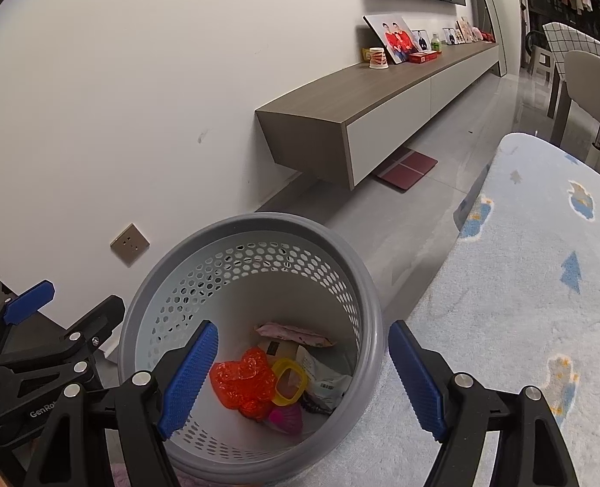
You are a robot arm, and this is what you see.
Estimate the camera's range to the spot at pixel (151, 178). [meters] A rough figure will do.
0.59 m

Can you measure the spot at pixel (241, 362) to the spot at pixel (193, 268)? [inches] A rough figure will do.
6 in

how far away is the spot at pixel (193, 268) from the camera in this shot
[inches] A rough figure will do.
12 in

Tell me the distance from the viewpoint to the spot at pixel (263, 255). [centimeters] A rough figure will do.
32 cm

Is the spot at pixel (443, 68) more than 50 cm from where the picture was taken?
yep

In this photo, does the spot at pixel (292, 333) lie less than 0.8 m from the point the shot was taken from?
yep

